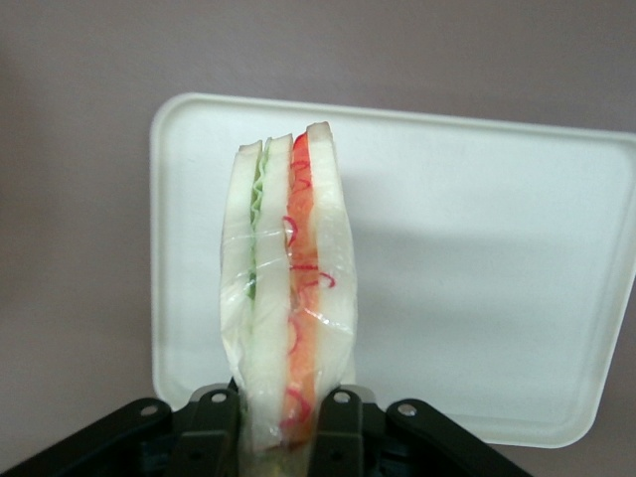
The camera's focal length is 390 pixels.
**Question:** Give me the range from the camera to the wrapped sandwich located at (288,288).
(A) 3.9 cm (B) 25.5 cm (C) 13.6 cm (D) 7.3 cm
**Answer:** (C)

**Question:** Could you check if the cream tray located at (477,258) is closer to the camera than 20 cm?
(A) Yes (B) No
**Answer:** (B)

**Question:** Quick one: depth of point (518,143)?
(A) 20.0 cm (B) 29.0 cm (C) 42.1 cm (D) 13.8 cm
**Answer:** (B)

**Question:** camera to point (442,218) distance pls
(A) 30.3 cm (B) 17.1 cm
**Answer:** (A)

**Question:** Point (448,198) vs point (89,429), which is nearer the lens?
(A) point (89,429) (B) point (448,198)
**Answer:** (A)

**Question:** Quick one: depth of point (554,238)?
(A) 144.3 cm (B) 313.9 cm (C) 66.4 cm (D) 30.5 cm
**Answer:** (D)

